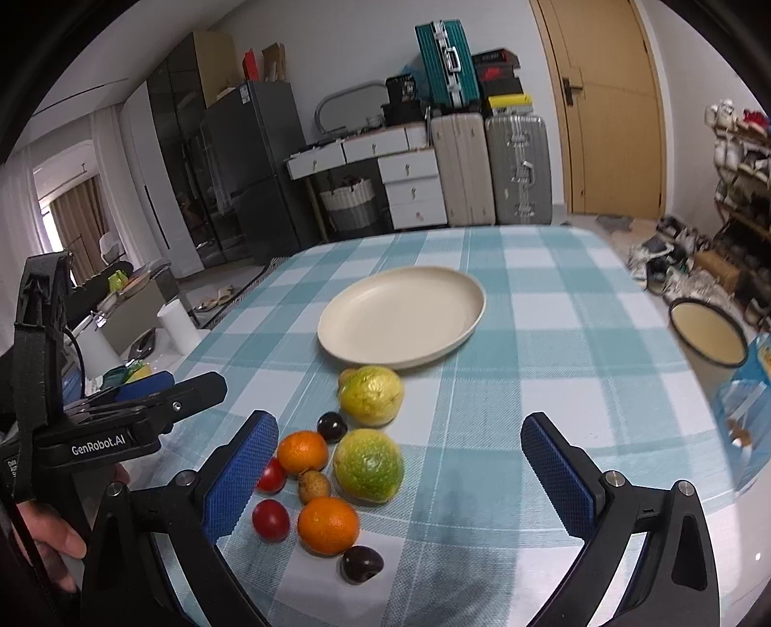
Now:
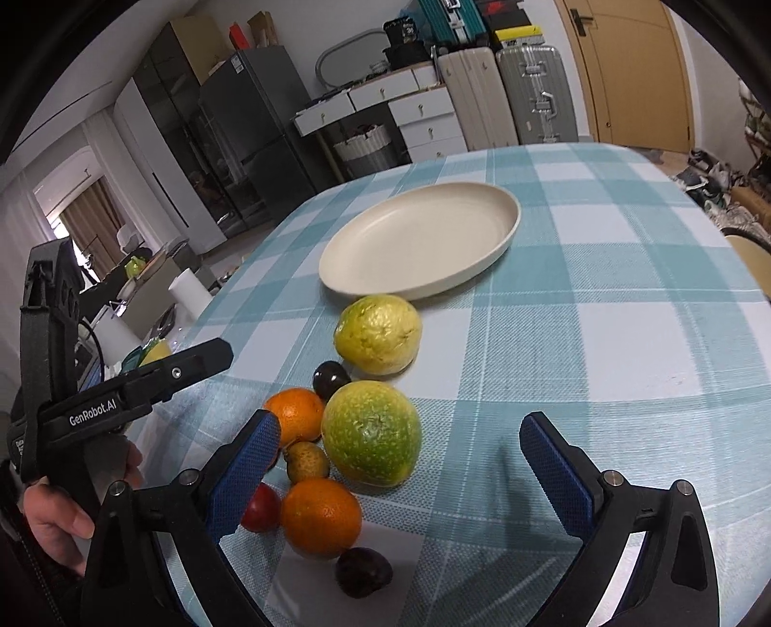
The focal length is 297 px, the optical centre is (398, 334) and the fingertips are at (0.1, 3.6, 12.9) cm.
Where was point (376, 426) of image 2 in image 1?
[377, 459]
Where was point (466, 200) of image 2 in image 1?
[443, 285]
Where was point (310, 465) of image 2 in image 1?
[320, 487]
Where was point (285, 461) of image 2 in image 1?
[297, 483]
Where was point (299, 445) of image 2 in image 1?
[310, 472]
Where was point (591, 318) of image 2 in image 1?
[531, 390]
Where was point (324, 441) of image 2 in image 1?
[335, 469]
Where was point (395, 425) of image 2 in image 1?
[389, 459]
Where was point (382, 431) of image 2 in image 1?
[381, 462]
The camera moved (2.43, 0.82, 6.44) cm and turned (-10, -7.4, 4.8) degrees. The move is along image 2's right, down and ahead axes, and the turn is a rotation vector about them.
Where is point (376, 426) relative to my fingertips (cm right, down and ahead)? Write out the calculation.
In image 1: (377, 459)
Lens distortion: small
Without the rotation = (377, 459) rotated by (10, 7.4, -4.8) degrees = (423, 401)
Shift in x = 423 - 376 = 47 px
Pixels from centre = 423 - 398 = 25 px
Depth = (focal length × move right - pixels from centre × move ahead) / shift = (297 × 2.43 - 25 × 6.44) / 47 = (721.71 - 161) / 47 = 560.71 / 47 = 11.9 cm
Right of the camera = (x - centre x) × depth / focal length = (376 - 398) × 11.9 / 297 = -0.9 cm
Down from the camera = (y - centre y) × depth / focal length = (426 - 334) × 11.9 / 297 = 3.7 cm
Offset = (right, down, depth) - fingertips = (-0.9, 3.7, 11.9) - (0.1, 3.6, 12.9) = (-1.0, 0.1, -1.0) cm
Between the fingers? yes
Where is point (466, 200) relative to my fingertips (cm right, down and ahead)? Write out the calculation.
In image 1: (443, 285)
Lens distortion: too large to triangulate
Estimated depth ≈ 30.1 cm
Right of the camera ≈ 7.5 cm
Down from the camera ≈ -14.8 cm
Offset = (right, down, depth) - fingertips = (7.5, -14.8, 30.1) - (0.1, 3.6, 12.9) = (7.4, -18.4, 17.2) cm
Between the fingers? no
